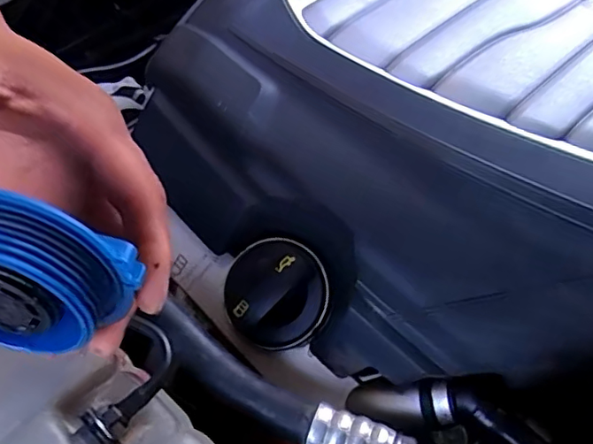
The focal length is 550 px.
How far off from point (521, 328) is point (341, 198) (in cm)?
12.9

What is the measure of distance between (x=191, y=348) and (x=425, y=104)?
0.707 ft

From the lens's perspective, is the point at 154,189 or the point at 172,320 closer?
the point at 154,189

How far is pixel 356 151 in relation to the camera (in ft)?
1.172

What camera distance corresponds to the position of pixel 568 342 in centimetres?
29.3

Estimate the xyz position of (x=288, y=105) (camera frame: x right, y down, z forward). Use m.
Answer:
(-0.006, -0.078, 0.372)

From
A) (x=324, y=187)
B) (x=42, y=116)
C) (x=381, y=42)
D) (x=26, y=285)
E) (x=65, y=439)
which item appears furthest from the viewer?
(x=381, y=42)

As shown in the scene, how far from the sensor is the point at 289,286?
0.357m

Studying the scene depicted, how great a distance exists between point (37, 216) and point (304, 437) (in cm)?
18.2

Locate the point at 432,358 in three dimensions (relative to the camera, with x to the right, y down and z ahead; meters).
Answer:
(0.076, 0.077, 0.310)

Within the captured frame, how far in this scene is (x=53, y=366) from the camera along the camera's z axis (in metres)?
0.270

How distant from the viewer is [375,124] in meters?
0.359

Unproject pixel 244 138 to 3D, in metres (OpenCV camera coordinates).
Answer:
(-0.035, -0.056, 0.369)

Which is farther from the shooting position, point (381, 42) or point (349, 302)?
point (381, 42)

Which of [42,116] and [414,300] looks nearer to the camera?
[42,116]

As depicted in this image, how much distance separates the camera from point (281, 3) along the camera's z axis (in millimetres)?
422

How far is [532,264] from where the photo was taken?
1.015 feet

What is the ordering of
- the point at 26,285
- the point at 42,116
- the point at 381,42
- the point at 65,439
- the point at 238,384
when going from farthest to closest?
the point at 381,42
the point at 238,384
the point at 65,439
the point at 42,116
the point at 26,285

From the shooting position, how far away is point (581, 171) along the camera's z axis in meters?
0.329

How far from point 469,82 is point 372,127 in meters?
0.079

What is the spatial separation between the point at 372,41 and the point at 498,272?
0.194 m

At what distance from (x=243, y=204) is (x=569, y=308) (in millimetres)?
203

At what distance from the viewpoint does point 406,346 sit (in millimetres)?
316
